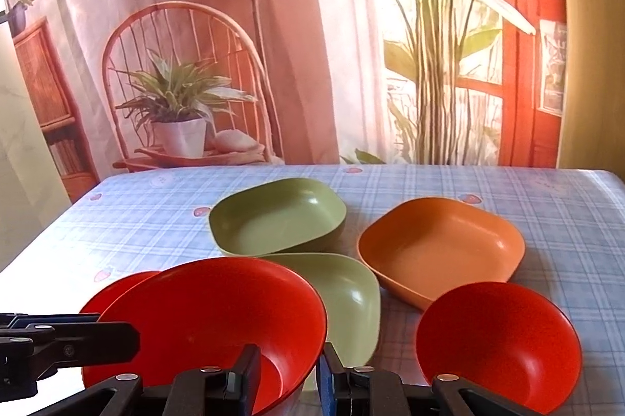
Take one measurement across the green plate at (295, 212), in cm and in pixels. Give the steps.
Real size ≈ 15.5 cm
Opposite edges: (209, 222), (346, 211)
Size in pixels = √((346 - 209)² + (222 - 211)²) = 137 px
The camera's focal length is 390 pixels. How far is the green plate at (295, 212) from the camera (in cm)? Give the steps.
Distance from the camera = focal length · real size / size in pixels = 390 · 15.5 / 137 = 44.1 cm
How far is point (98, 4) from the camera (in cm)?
60.6
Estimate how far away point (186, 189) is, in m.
0.590
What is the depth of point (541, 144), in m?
0.496
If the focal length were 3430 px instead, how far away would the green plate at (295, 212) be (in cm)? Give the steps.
Distance from the camera = focal length · real size / size in pixels = 3430 · 15.5 / 137 = 388.1 cm
